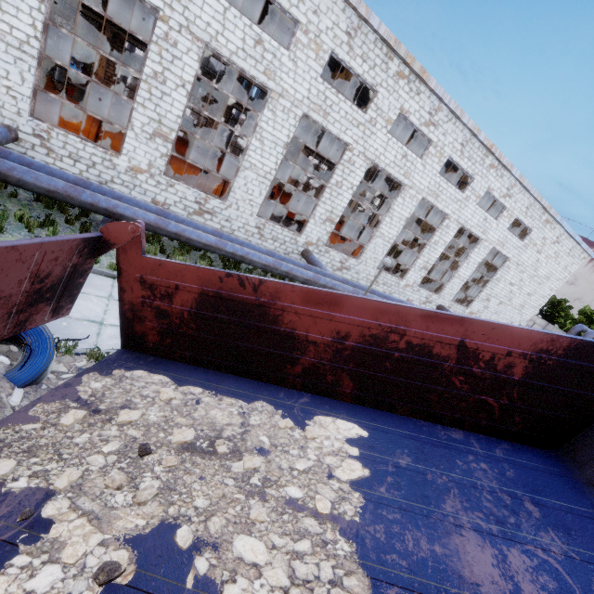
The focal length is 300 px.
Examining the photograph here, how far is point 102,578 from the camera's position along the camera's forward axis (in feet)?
5.64

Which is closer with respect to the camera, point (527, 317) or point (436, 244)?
point (436, 244)

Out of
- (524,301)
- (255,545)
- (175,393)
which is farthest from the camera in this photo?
(524,301)

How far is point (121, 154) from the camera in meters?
12.0

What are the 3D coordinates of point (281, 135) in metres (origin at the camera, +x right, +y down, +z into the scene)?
(-0.70, -7.39, 13.55)

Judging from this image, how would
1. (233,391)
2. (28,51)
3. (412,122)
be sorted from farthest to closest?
(412,122) > (28,51) > (233,391)

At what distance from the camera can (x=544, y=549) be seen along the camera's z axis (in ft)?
7.55

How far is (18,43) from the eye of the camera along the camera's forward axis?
31.1 ft

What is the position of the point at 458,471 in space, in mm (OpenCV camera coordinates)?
(1584, 1711, 2904)

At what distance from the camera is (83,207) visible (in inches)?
341

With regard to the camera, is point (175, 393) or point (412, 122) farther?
point (412, 122)

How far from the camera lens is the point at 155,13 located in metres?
10.8

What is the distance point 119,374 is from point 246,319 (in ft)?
5.35

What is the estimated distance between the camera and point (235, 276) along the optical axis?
349 cm

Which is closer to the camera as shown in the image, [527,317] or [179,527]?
[179,527]

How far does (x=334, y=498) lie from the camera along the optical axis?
7.94 ft

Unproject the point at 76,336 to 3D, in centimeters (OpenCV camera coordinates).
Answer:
(-425, 76, 573)

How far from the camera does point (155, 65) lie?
10.9 m

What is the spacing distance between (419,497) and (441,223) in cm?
2043

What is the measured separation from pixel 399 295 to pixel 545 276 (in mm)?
16439

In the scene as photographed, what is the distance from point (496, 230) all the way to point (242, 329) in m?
24.4

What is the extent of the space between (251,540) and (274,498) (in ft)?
1.12

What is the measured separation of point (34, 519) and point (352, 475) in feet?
7.74
